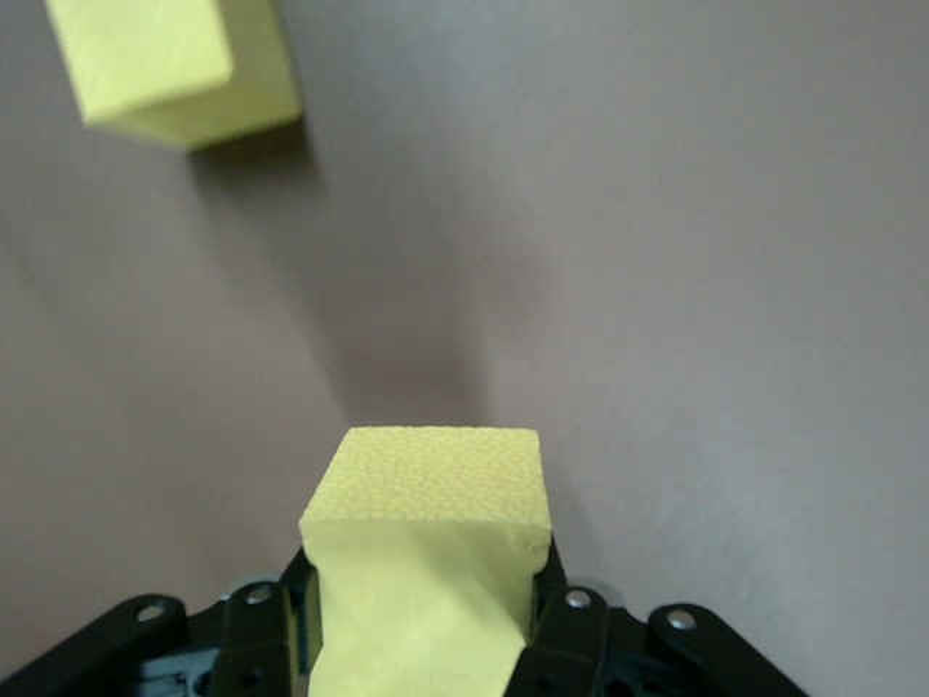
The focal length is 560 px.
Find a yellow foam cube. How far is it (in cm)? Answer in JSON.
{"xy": [427, 523], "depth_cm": 12.5}
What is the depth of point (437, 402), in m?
0.27
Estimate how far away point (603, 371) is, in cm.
25.2
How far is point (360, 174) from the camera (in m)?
0.25
